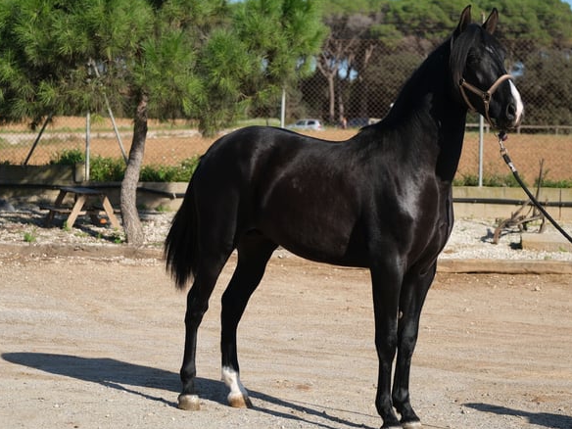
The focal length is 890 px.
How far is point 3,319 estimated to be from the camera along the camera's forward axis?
877 centimetres

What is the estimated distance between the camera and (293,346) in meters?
8.13

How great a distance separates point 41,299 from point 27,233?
142 inches

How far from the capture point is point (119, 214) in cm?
1518

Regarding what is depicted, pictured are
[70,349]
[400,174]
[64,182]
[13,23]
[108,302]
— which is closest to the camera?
[400,174]

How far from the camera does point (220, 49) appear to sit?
1259 cm

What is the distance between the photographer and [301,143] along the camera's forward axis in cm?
586

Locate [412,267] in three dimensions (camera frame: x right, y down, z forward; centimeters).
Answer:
(77, 33, 542)

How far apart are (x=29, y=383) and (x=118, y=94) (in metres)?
6.83

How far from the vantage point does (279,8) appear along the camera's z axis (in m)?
13.3

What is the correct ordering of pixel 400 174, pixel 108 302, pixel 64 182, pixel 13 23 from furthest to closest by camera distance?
pixel 64 182 → pixel 13 23 → pixel 108 302 → pixel 400 174

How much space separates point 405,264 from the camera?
207 inches

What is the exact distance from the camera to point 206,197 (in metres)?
6.05

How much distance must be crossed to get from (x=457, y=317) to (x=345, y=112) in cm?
1374

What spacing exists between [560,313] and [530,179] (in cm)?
905

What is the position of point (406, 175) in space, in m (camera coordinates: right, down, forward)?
(0.72, -0.23, 5.28)

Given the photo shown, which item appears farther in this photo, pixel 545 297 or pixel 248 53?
pixel 248 53

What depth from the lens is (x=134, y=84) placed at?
12.5m

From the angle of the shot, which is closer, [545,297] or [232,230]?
[232,230]

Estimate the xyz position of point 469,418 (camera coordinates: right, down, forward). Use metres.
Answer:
(1.21, 1.35, 5.86)

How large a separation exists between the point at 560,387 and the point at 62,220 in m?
9.81

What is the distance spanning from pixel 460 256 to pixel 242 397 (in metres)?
7.03

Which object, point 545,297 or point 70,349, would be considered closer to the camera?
point 70,349
